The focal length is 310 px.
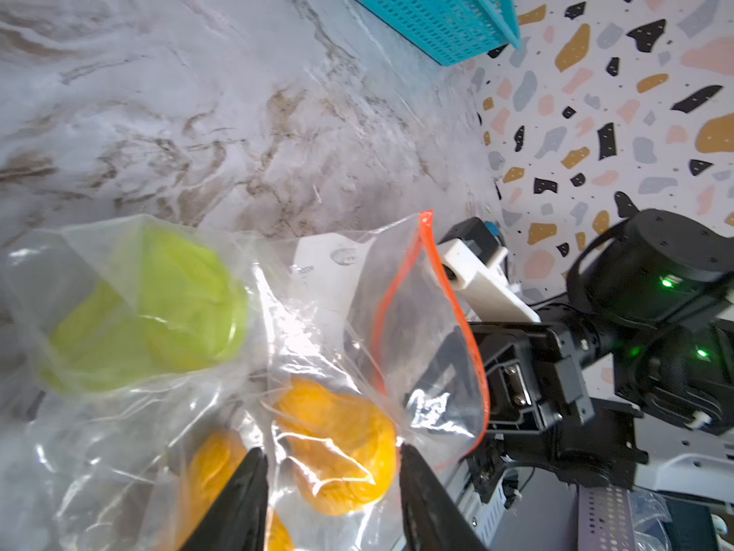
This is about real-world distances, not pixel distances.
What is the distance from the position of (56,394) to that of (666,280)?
0.347 metres

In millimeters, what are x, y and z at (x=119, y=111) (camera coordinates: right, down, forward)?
(-147, -91, 171)

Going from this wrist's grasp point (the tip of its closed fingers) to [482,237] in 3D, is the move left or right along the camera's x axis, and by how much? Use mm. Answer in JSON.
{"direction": "right", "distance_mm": 92}

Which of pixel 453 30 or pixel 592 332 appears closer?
pixel 592 332

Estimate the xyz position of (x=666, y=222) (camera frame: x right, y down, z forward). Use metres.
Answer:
(0.203, -0.034, 0.237)

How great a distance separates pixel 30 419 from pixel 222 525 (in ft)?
0.449

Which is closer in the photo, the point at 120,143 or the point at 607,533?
the point at 120,143

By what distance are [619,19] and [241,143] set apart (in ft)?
2.168

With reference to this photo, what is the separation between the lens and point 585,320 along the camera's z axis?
262 millimetres

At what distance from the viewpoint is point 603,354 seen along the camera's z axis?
0.266m

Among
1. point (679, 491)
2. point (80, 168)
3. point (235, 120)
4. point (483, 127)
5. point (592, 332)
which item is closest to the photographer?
point (80, 168)

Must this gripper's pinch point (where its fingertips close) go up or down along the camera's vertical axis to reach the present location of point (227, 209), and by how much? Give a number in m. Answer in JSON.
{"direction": "up", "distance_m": 0.097}

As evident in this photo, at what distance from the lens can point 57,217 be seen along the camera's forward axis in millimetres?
141

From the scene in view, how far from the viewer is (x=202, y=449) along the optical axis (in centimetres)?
15.4

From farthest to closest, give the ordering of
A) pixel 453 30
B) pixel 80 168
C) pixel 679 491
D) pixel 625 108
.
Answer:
1. pixel 625 108
2. pixel 453 30
3. pixel 679 491
4. pixel 80 168

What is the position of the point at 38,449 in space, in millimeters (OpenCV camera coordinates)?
(-149, 74, 122)

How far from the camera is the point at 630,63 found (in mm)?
561

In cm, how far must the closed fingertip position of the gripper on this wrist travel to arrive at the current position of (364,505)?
9.2

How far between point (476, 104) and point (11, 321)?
0.778 m

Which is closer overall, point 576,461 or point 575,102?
point 576,461

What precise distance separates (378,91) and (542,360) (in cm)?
32.9

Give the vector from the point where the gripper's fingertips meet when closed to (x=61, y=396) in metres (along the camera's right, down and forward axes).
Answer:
(-0.136, 0.000, 0.037)

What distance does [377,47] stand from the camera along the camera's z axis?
15.88 inches

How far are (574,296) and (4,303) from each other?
0.360m

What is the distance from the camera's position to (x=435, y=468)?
0.189m

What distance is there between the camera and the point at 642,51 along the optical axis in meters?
0.550

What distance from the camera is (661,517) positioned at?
65.0 cm
